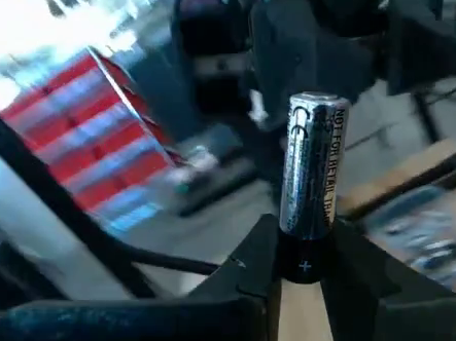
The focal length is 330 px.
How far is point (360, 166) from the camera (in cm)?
259.2
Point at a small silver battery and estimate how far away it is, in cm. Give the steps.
Position in the image: (317, 109)
Opposite edges: (301, 238), (321, 93)
Span in pixels = √((321 - 301)² + (238 - 93)²) = 146 px
Physical span ≈ 3.6 cm
Distance = focal length · physical span / span in pixels = 330 · 3.6 / 146 = 8.1 cm
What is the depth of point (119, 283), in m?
0.672
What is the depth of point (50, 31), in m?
3.187
